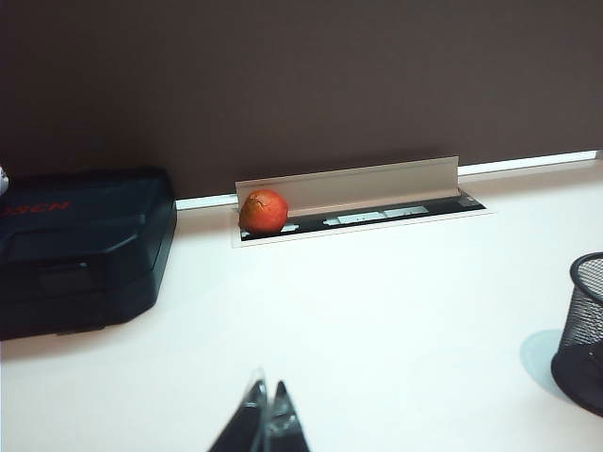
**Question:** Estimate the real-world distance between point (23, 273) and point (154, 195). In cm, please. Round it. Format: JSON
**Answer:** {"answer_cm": 18}

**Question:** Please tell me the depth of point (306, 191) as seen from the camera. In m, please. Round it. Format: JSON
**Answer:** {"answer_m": 0.69}

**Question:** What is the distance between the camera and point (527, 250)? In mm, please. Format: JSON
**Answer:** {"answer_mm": 539}

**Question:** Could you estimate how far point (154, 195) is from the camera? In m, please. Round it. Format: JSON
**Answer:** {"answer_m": 0.55}

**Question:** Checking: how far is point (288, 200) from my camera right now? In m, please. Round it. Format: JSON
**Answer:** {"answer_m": 0.69}

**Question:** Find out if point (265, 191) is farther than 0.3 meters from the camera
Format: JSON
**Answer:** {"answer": true}

